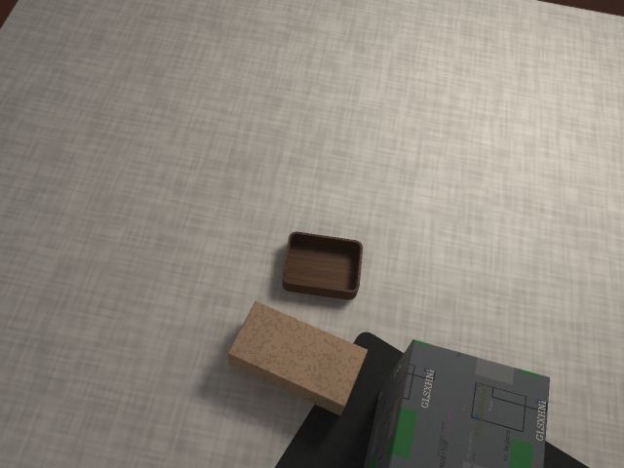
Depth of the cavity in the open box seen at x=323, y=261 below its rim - 16 millimetres
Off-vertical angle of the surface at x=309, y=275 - 90°
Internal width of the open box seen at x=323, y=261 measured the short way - 50 millimetres
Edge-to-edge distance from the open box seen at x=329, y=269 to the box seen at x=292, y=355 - 33 millimetres
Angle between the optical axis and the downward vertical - 29°
